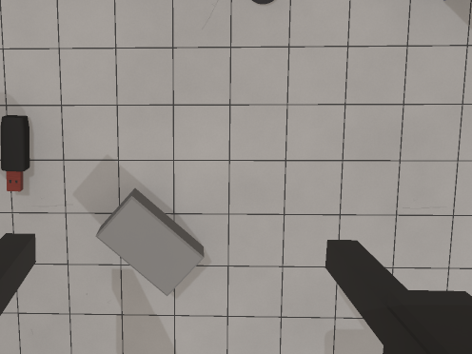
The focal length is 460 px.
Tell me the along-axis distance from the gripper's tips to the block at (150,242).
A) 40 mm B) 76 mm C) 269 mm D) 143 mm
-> B) 76 mm
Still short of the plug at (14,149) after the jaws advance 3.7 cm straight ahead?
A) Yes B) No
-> A) Yes
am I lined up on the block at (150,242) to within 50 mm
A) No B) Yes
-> B) Yes
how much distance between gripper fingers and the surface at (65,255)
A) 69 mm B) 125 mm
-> B) 125 mm
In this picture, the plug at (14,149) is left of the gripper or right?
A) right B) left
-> B) left
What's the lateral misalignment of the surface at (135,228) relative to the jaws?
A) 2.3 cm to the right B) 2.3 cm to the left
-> B) 2.3 cm to the left
